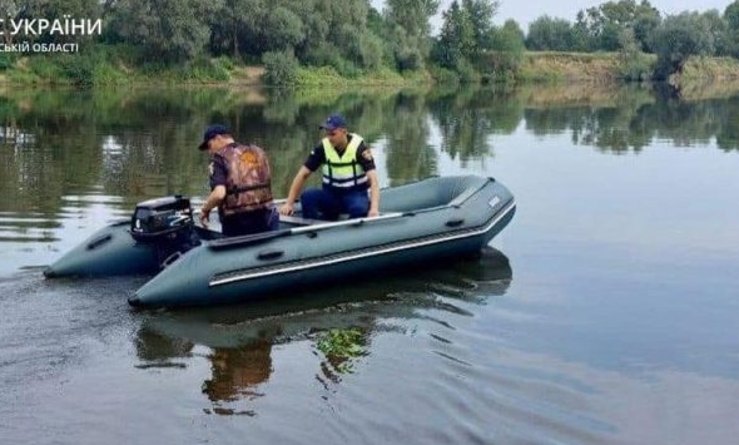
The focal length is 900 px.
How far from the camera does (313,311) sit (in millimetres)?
6605

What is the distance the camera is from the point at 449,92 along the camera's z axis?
155 feet

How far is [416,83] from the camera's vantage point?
55145 millimetres

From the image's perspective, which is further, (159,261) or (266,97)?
(266,97)

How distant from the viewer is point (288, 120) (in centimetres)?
2321

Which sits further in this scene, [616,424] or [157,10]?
[157,10]

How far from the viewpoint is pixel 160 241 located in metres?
6.85

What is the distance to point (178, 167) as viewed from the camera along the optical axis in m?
14.0

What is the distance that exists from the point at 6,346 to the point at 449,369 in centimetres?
257

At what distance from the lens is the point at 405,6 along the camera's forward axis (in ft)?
192

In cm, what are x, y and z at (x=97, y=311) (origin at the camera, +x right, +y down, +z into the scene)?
(-183, 60, 611)

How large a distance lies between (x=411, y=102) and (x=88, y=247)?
29.2 meters

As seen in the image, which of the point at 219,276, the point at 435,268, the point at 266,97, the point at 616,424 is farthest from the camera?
the point at 266,97

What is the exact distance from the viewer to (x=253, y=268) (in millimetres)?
6558

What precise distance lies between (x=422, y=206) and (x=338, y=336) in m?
3.24

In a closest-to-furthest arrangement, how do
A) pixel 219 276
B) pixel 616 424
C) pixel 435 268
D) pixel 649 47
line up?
pixel 616 424, pixel 219 276, pixel 435 268, pixel 649 47

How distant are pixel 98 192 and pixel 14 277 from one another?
15.1 ft

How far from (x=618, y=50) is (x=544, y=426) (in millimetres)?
74298

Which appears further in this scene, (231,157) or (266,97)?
(266,97)

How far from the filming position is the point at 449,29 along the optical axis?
62260 mm

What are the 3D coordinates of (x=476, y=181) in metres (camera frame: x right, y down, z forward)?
(1.06, -0.41, 8.88)

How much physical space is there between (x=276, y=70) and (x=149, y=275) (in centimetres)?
3801

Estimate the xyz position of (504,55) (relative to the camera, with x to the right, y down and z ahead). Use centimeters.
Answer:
(949, -1174, 6305)
